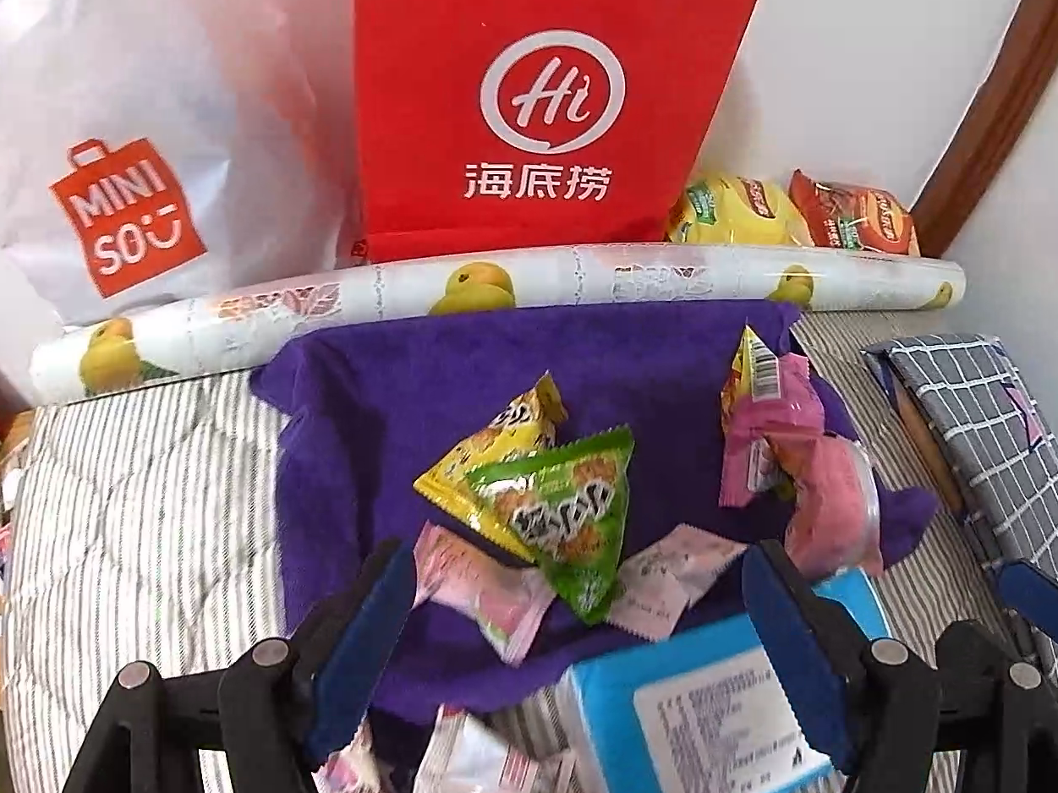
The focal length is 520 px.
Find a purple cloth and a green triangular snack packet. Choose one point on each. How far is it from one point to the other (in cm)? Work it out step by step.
Purple cloth: pixel (378, 401), depth ≈ 29.3 cm
Green triangular snack packet: pixel (567, 500), depth ≈ 22.3 cm
Difference in the image plane ≈ 12.2 cm
Depth difference = 29.3 - 22.3 = 7.0 cm
Straight-line distance = sqrt(difference in the image plane^2 + depth difference^2) = sqrt(12.2^2 + 7.0^2) = 14.1 cm
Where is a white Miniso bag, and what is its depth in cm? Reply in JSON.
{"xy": [181, 180], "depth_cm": 19.9}
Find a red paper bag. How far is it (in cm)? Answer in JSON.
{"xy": [547, 54], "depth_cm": 23.9}
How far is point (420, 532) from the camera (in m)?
0.24
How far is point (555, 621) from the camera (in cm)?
22.6
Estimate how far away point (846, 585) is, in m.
0.22
